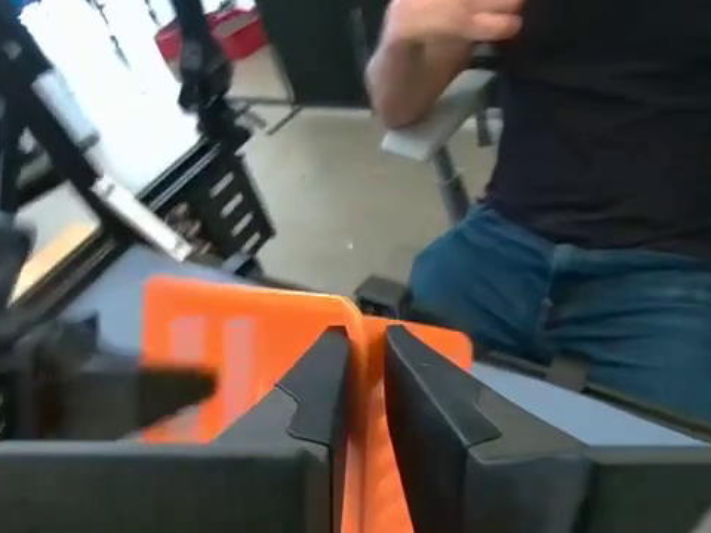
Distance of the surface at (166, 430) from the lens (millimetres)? The depth is 192 mm.
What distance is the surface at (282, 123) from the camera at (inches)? 95.3 in.
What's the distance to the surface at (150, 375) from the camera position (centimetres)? About 18.3 cm from the camera.
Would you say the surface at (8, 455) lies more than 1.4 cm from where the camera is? yes
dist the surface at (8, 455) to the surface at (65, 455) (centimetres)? Estimated: 0.4 cm.
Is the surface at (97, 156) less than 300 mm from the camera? no
